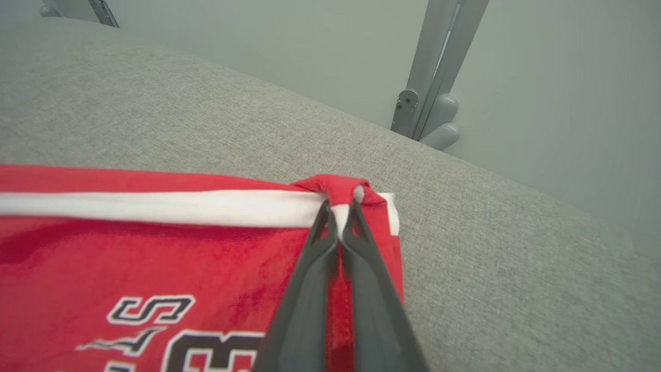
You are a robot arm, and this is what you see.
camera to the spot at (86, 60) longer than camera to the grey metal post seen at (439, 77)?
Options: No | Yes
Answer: No
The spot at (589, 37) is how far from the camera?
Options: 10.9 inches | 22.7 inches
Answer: 10.9 inches
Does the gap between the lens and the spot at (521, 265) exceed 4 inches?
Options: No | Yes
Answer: Yes
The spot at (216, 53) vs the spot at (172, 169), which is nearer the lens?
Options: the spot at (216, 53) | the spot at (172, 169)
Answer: the spot at (172, 169)
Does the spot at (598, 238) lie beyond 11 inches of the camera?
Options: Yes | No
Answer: No
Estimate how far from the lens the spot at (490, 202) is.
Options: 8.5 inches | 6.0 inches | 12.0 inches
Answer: 6.0 inches
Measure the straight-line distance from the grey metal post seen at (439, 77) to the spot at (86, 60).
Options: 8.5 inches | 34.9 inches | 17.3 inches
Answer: 17.3 inches
